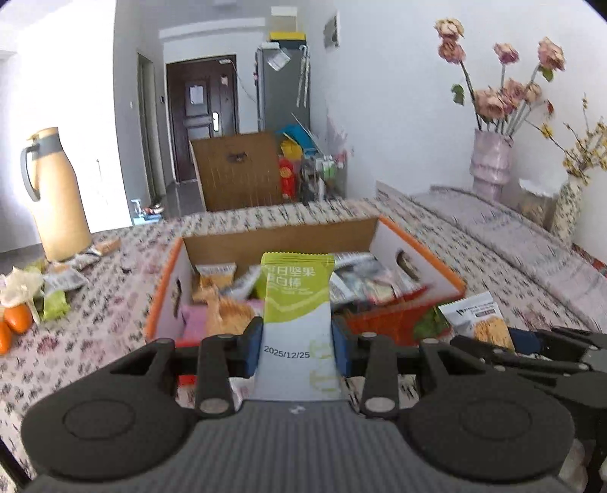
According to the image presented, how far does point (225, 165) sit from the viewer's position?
1.150m

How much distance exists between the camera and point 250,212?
27.72 inches

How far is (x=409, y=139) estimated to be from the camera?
124.7 cm

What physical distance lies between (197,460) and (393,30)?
1680 mm

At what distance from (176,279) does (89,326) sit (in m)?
0.160

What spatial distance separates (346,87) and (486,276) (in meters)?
1.920

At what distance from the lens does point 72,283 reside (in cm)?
37.8

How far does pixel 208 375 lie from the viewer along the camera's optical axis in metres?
0.072

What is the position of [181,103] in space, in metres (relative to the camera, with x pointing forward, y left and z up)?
(3.865, 1.900, 2.449)

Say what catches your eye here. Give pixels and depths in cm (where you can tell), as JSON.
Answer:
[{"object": "white oat-crisp packet", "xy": [482, 319], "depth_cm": 17.7}, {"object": "green-and-white protein bar wrapper", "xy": [298, 303], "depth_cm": 14.4}, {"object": "flower-patterned tablecloth", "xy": [95, 334], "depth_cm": 30.3}, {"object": "grey handle", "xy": [26, 172]}]

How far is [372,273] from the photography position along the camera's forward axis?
313 mm

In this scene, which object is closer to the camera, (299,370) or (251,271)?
(299,370)

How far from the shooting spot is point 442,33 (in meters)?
0.469

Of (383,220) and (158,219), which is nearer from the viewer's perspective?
(383,220)

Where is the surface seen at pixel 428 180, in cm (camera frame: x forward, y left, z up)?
(116.4, -59.1, 33.3)

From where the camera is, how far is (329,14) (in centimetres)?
175.5

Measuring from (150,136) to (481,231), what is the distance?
4.000 metres
